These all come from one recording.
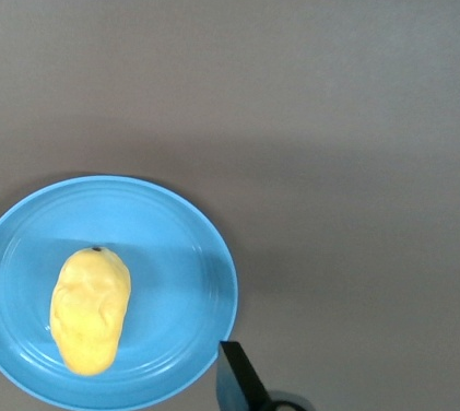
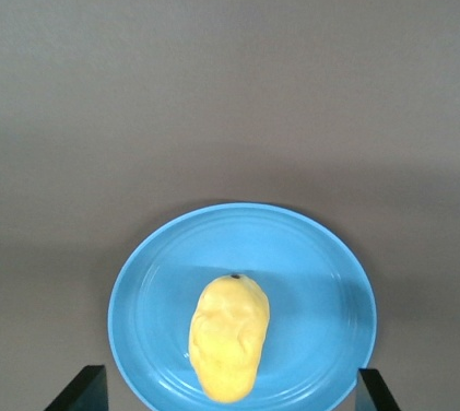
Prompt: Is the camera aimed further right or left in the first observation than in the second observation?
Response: right

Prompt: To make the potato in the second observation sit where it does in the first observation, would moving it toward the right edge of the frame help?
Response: no

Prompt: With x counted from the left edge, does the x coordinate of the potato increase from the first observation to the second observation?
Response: yes

